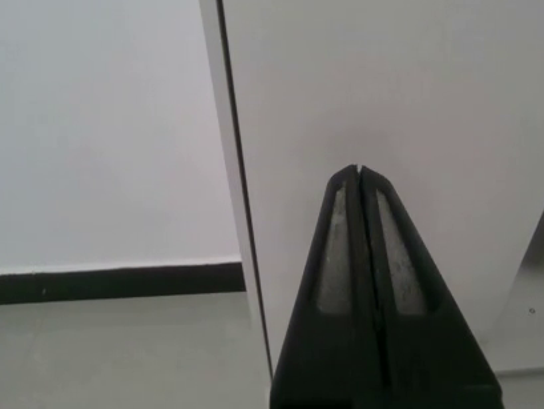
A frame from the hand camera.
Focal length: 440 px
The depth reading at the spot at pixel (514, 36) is 222 mm.
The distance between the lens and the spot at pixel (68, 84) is 525 mm.
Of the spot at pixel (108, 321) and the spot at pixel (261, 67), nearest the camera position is the spot at pixel (261, 67).
